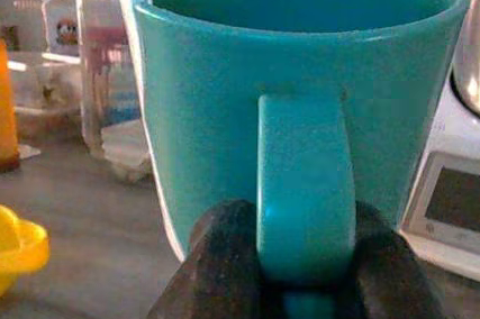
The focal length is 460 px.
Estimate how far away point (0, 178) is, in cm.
50.8
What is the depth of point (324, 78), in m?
0.084
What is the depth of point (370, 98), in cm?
9.1
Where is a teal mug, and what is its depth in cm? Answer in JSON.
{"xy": [299, 60], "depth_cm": 8.2}
